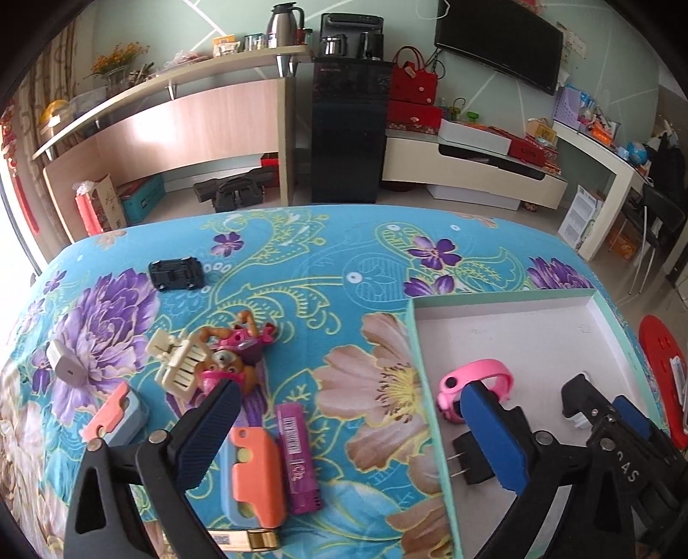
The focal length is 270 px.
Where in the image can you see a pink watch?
(479, 375)

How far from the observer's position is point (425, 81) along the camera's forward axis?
945mm

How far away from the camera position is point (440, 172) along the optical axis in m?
1.160

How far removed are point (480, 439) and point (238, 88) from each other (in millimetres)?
1409

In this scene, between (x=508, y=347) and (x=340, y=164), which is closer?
(x=508, y=347)

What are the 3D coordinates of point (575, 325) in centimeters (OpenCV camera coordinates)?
(27.9, 2.8, 23.6)

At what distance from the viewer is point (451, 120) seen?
1.167m

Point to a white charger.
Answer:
[65,363]

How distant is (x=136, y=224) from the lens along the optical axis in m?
1.090

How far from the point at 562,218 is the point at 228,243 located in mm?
2297

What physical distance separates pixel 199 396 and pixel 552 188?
1964mm

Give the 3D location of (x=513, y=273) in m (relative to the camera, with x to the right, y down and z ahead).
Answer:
(0.209, -0.038, 0.287)

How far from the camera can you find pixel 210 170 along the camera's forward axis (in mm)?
1277

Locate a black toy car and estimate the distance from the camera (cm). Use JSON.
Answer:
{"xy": [176, 273], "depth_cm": 23.4}

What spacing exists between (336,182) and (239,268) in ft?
3.352

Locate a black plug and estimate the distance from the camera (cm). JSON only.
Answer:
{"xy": [471, 467], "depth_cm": 13.3}

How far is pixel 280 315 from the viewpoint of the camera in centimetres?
23.4

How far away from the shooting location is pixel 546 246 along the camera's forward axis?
34.0cm

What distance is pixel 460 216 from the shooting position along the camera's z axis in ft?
1.179

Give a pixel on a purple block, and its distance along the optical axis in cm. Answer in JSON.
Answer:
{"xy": [299, 460], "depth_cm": 14.8}

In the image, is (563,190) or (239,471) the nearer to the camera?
(239,471)

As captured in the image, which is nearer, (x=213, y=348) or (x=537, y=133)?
(x=213, y=348)
